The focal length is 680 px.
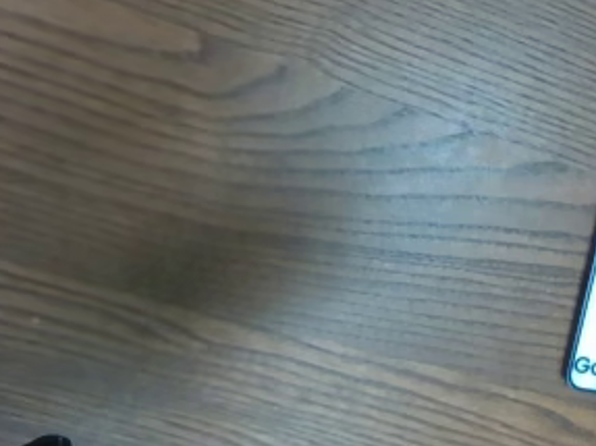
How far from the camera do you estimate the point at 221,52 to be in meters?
0.32

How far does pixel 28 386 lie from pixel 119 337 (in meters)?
0.05

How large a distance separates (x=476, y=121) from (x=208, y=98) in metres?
0.13

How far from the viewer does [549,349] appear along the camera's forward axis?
337mm

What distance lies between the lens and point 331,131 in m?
0.32

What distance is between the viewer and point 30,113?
1.040 ft

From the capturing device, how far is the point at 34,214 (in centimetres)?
32.2

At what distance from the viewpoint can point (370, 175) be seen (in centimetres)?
32.4

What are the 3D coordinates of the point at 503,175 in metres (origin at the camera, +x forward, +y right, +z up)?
(0.326, 0.102, 0.024)

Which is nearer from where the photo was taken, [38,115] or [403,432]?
[38,115]

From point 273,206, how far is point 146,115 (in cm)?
6.9

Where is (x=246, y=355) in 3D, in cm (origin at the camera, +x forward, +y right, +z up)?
(33.2, -2.4, -6.4)

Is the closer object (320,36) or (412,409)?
(320,36)

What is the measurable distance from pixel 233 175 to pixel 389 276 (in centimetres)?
8.9

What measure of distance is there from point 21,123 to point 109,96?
3.9cm

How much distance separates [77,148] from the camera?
1.048 ft

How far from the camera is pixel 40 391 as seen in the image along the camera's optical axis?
33.0 centimetres

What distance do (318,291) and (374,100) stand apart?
9.5 cm

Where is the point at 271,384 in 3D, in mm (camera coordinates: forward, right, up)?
(333, -12, -79)

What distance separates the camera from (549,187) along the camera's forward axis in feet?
1.07
